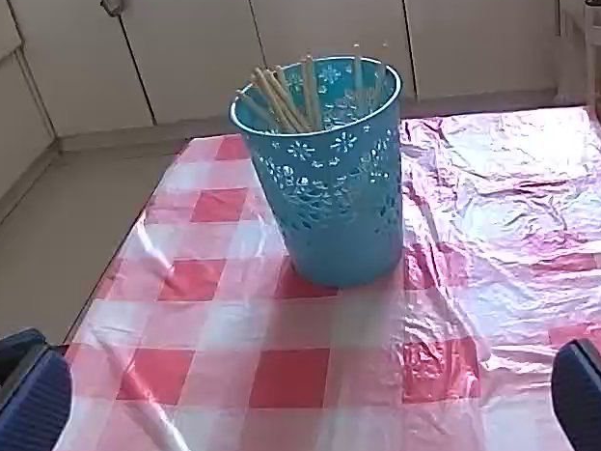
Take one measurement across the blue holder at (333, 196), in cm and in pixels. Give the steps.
True size ≈ 10.6 cm
Edges: (268, 200), (398, 148)
Size in the image = √((398 - 268)² + (200 - 148)²) = 140 px
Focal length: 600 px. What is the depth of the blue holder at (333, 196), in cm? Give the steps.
Distance = focal length · true size / size in the image = 600 · 10.6 / 140 = 45.4 cm
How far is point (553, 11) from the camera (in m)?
1.27
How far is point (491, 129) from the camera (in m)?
0.65
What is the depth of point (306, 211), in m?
0.45
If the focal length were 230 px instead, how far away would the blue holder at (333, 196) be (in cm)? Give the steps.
Distance = focal length · true size / size in the image = 230 · 10.6 / 140 = 17.4 cm
